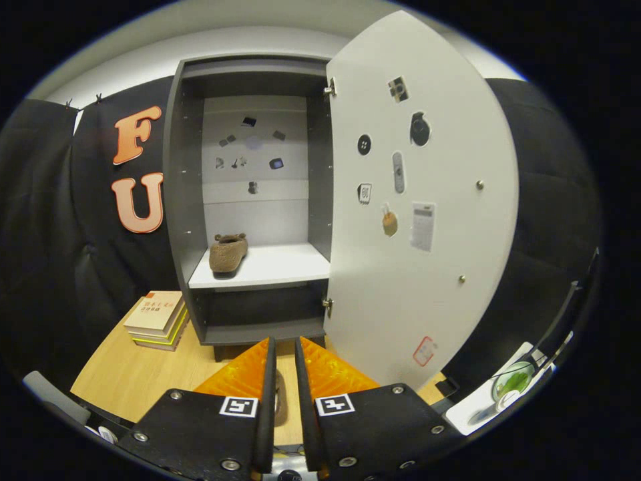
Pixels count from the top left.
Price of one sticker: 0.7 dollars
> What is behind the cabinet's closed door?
The door is actually open, not closed.
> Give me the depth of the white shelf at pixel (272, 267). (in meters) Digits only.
0.521
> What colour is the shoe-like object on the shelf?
Brown.
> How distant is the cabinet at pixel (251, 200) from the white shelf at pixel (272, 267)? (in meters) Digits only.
0.285
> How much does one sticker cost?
0.7 dollars.
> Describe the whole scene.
An open cabinet with a white door stands on a wooden surface, with a brown shoe-like object on its white shelf. A stack of books sits to the left, below large letters F and U on a black cloth. Two orange gripper fingers reach in from the bottom of the view.
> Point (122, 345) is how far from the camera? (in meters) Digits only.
0.401
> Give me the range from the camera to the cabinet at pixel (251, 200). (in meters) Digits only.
0.666
